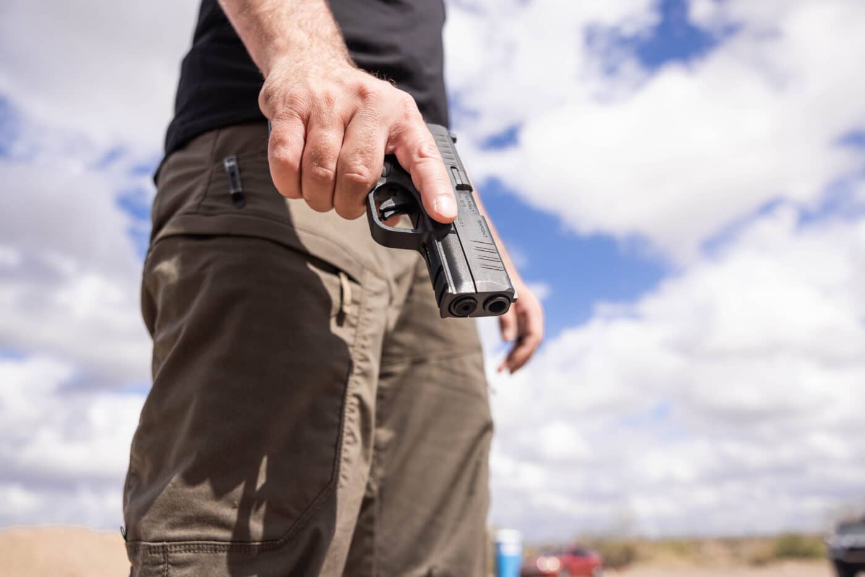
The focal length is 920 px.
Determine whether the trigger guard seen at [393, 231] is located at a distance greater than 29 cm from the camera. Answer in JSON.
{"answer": true}
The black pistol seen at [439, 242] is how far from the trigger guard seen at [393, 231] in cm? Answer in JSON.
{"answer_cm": 3}
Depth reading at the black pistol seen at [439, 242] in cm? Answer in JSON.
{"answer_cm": 59}
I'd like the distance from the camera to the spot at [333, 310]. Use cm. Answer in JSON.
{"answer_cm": 66}
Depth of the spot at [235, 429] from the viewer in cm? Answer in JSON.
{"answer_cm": 60}
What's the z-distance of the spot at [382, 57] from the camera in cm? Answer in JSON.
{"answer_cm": 72}
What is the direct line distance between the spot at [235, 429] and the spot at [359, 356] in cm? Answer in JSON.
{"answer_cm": 11}
